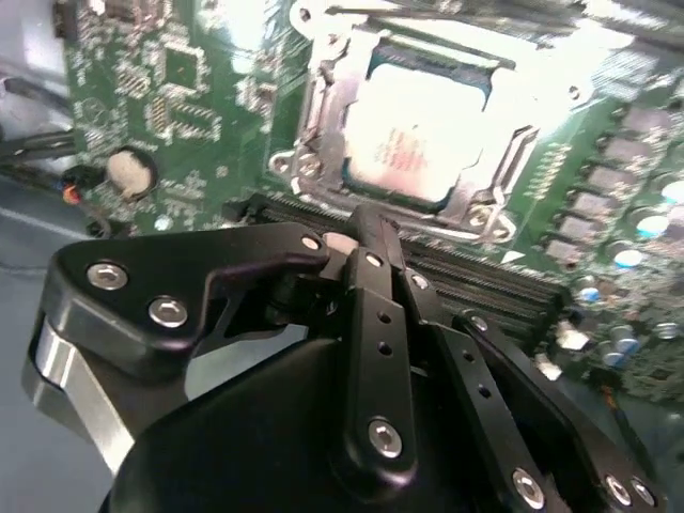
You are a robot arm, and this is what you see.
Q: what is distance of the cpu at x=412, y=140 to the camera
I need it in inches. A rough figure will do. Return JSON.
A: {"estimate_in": 6}
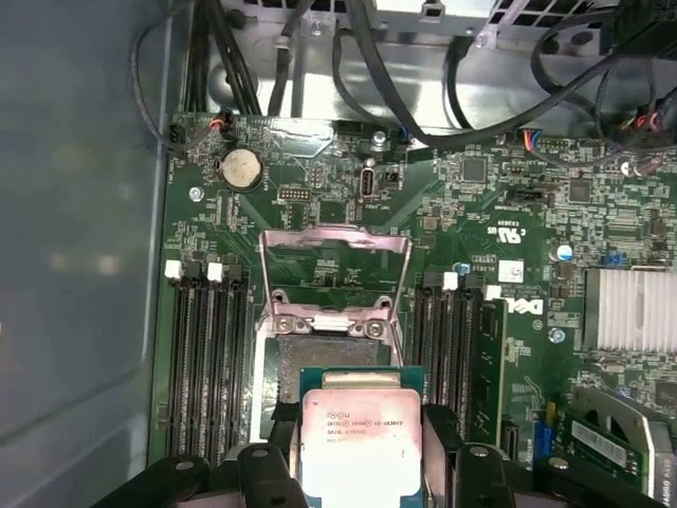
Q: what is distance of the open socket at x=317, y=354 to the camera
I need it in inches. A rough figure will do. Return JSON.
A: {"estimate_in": 8}
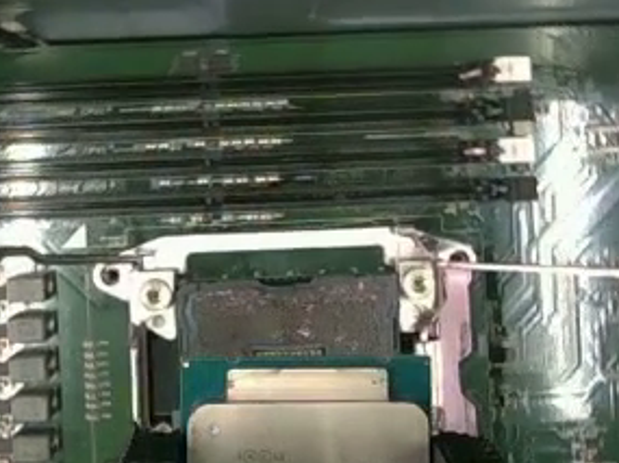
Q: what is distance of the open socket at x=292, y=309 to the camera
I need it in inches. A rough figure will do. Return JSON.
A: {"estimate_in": 9}
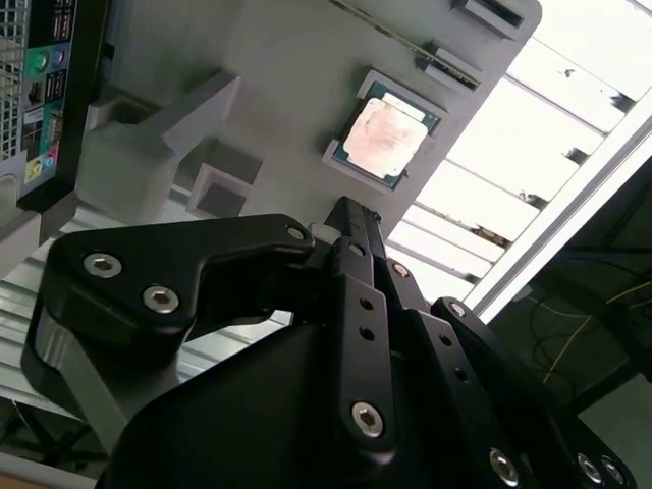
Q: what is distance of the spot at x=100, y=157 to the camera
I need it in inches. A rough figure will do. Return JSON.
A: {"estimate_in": 5}
